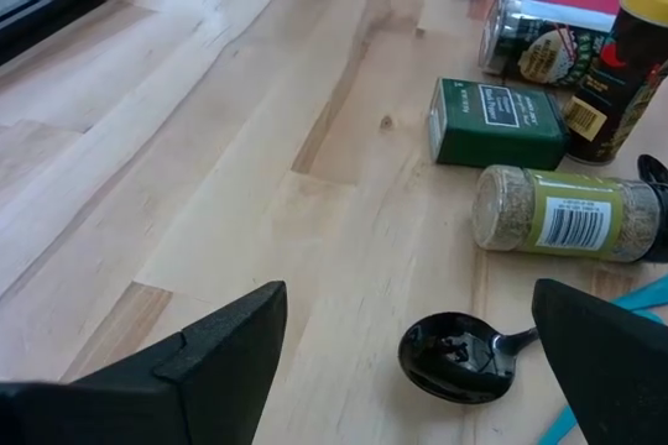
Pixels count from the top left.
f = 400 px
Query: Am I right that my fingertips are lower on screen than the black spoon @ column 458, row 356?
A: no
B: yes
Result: A: no
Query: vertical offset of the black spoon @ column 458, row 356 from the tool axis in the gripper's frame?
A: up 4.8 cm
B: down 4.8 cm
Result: B: down 4.8 cm
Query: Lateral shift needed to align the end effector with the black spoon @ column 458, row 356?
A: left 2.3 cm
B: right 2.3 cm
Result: B: right 2.3 cm
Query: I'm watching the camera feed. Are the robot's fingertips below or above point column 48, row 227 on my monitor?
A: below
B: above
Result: A: below
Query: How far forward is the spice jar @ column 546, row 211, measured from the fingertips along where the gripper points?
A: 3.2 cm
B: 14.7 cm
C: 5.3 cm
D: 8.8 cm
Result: D: 8.8 cm
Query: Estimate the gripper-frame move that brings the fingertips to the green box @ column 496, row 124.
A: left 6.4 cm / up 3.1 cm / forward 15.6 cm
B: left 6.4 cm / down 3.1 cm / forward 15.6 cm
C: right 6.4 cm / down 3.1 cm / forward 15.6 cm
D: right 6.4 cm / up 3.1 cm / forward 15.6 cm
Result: D: right 6.4 cm / up 3.1 cm / forward 15.6 cm
